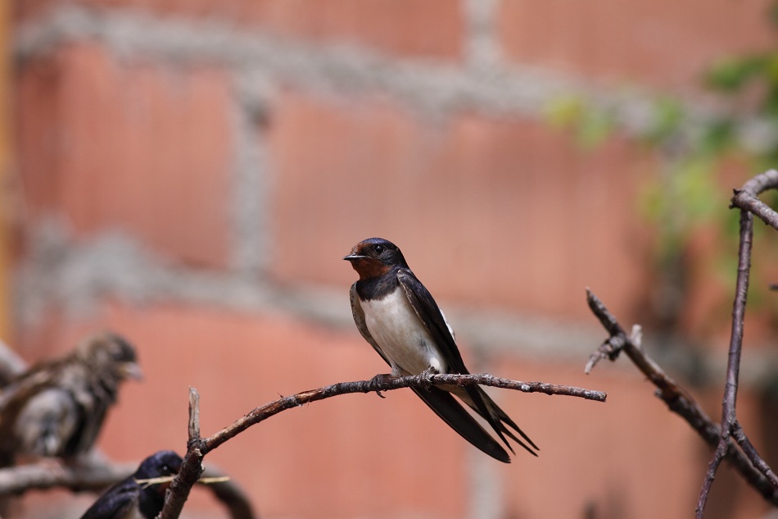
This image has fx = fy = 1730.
estimated depth of the dark bird near x=422, y=343 - 3.8 feet
depth of the spot at pixel x=775, y=103 - 5.6 feet
depth at the spot at pixel x=52, y=14 - 5.5 feet
measured depth of the spot at pixel x=77, y=95 - 5.5 feet
the spot at pixel x=73, y=196 distance from viewpoint - 5.4 feet
spatial distance the dark bird near x=422, y=343 to the spot at pixel x=77, y=95 - 2.1 feet
